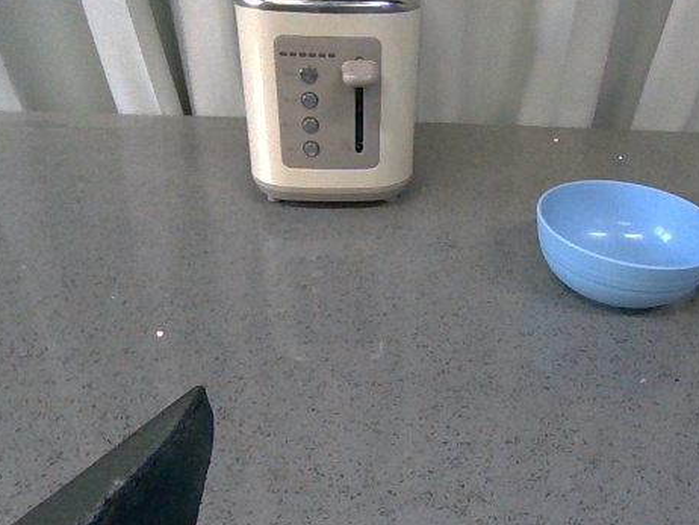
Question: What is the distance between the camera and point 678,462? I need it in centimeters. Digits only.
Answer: 30.5

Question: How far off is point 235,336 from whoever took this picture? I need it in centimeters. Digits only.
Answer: 40.4

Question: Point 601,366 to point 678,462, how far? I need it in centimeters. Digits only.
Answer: 7.9

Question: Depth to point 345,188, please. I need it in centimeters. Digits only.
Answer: 54.1

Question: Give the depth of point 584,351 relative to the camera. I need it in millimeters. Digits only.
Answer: 383

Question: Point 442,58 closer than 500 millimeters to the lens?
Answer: no

